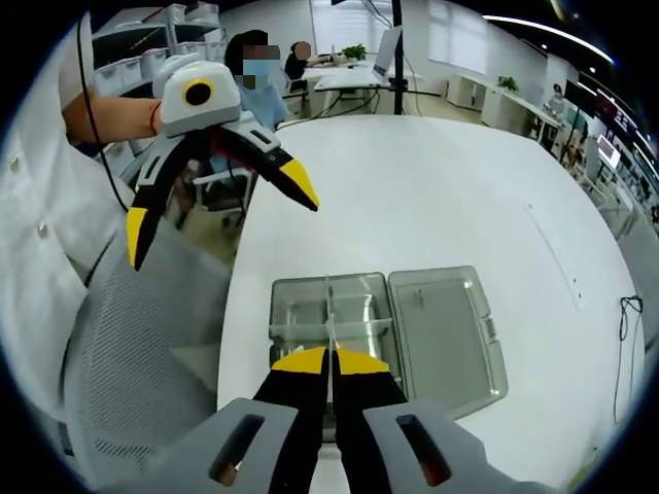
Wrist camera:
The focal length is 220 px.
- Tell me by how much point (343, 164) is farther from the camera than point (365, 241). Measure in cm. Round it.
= 13
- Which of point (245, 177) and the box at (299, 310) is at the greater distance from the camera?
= point (245, 177)
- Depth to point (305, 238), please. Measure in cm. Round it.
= 31
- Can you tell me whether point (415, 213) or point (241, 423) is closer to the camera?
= point (241, 423)
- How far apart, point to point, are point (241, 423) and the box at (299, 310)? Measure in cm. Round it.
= 20
